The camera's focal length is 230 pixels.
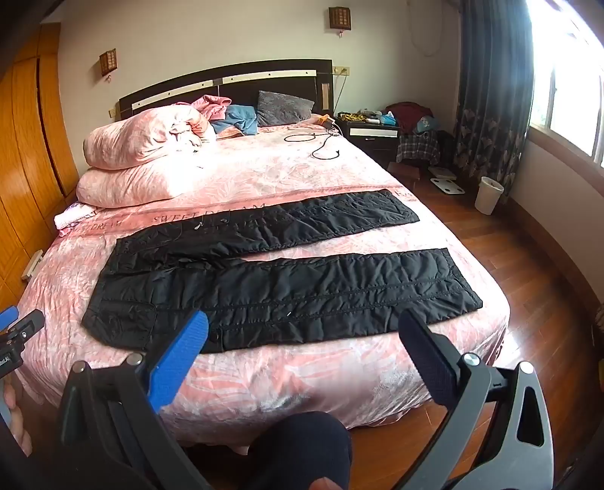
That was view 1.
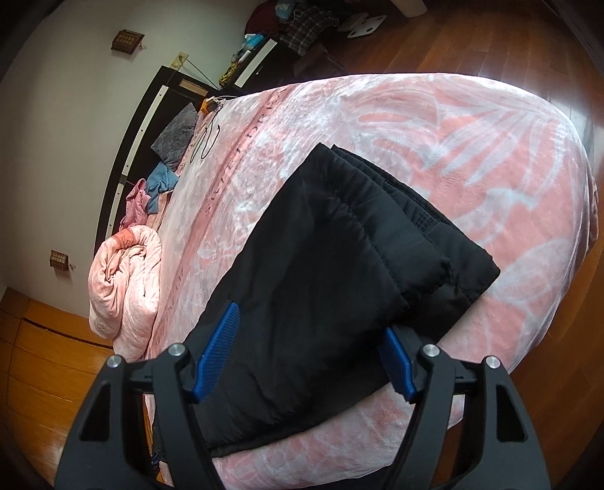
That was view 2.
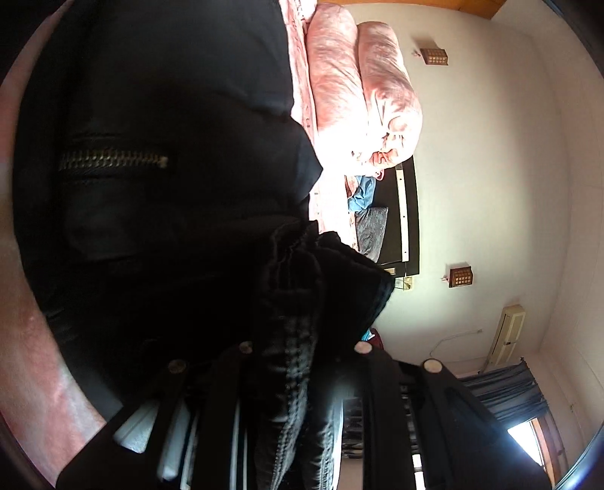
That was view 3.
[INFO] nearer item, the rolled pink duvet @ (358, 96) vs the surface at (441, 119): The rolled pink duvet @ (358, 96).
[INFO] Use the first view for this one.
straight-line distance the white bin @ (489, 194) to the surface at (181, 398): 2227 mm.
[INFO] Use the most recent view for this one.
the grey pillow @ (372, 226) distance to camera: 1679 mm.
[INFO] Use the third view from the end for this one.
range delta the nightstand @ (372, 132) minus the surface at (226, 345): 1353 mm.
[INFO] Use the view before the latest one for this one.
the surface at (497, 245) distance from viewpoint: 102 mm.
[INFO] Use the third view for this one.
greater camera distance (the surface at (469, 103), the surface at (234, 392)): The surface at (469, 103).
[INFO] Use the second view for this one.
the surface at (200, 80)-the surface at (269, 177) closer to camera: The surface at (269, 177).
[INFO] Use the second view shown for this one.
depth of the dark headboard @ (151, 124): 1344 mm.
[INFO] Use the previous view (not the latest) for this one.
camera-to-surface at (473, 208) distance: 120 mm.
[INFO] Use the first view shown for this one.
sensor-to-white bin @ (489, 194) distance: 1449 mm.
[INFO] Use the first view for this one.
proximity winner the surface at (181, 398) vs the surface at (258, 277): The surface at (181, 398).
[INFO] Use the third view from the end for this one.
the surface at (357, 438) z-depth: 550 mm.
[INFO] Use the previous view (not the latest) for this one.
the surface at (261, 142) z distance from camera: 409 mm.
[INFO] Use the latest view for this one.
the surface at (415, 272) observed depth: 1968 mm.
